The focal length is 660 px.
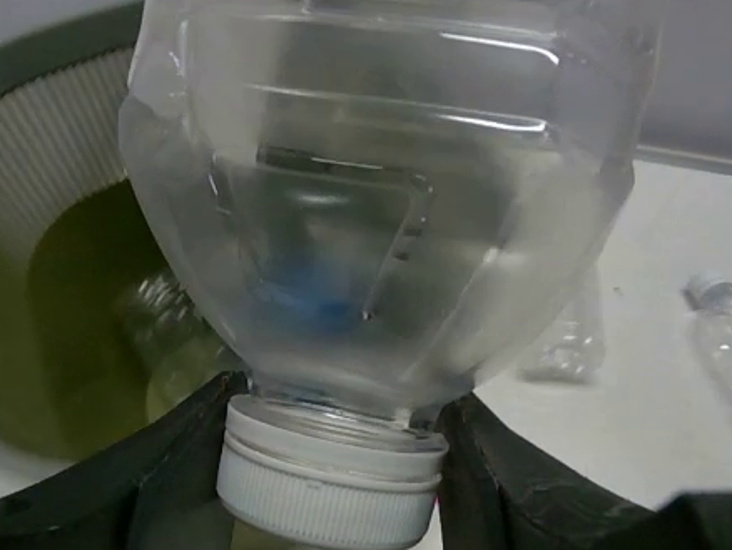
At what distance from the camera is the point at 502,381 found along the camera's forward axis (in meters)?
0.555

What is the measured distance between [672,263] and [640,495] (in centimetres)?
23.2

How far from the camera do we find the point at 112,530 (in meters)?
0.071

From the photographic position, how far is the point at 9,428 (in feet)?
0.803

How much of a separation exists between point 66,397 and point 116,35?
195 mm

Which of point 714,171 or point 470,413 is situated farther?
point 714,171

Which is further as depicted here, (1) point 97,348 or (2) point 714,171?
(2) point 714,171

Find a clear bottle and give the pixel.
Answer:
(169, 326)

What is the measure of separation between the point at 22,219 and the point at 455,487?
32.7cm

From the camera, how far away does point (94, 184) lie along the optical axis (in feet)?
1.278

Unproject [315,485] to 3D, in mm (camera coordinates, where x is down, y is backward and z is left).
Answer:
(34, -103, 8)

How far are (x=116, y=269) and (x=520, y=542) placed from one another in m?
0.412

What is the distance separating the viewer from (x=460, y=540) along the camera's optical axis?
105 mm

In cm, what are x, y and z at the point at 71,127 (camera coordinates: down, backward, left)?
(-7.9, -35.8, 16.0)

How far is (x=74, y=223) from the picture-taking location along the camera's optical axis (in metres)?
0.392

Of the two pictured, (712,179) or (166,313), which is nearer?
(166,313)

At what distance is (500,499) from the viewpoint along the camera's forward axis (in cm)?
7.9

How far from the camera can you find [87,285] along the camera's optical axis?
1.378 feet
